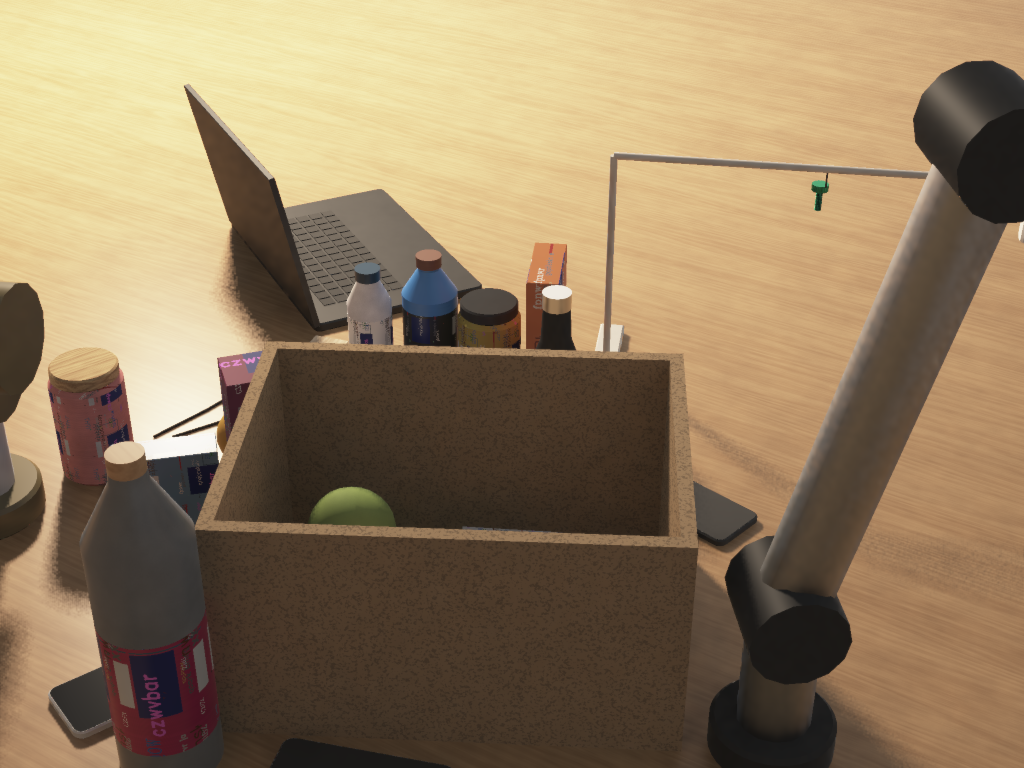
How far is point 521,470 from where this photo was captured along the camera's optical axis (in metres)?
1.514

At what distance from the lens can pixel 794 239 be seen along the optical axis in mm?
2152

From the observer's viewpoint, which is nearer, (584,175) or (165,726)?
(165,726)

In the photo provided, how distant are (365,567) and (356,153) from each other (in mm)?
1300

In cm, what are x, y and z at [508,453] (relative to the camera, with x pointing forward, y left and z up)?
(150.4, 0.3, -6.9)

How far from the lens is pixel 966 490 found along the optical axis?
1.636m

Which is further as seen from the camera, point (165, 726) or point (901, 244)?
point (165, 726)

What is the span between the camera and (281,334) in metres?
1.920

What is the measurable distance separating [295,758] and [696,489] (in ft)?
1.788

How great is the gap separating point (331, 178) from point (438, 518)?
92.1 centimetres

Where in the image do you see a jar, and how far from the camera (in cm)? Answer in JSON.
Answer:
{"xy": [88, 411], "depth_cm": 158.5}

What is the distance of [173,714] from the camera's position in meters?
1.229

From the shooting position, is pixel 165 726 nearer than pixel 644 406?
Yes

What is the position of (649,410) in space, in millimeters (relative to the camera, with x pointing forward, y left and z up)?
(1468, -133, -26)

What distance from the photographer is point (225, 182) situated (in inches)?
81.61

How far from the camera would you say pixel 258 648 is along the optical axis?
1274 mm

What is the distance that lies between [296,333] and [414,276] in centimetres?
22.9

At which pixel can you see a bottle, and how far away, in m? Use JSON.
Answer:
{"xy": [151, 620], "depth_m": 1.175}

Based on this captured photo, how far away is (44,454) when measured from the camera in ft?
5.549
